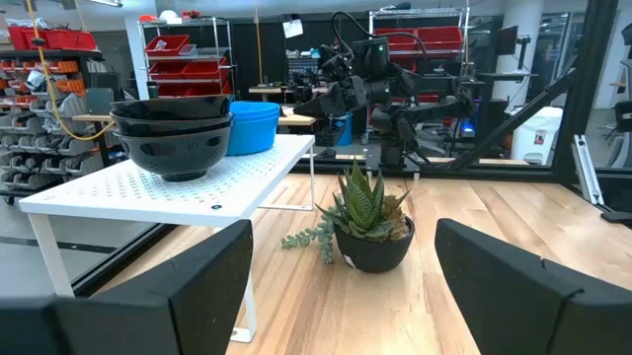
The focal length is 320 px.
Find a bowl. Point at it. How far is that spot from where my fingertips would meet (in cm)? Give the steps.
Where the fingertips would meet: pixel (348, 236), depth ≈ 11.0 cm
Bowl: pixel (179, 157), depth ≈ 30.6 cm
Forward = object depth - fingertip depth = 30.6 - 11.0 = 19.6 cm
Right of the fingertips ≈ -14.4 cm
Down from the fingertips ≈ -4.2 cm
Straight-line distance = sqrt(forward^2 + right^2 + down^2) = sqrt(19.6^2 + (-14.4)^2 + (-4.2)^2) = 24.7 cm
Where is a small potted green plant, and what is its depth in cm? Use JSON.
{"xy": [371, 227], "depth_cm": 37.8}
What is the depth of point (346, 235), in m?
0.39
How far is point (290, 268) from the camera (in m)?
0.43
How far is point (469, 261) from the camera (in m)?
0.09
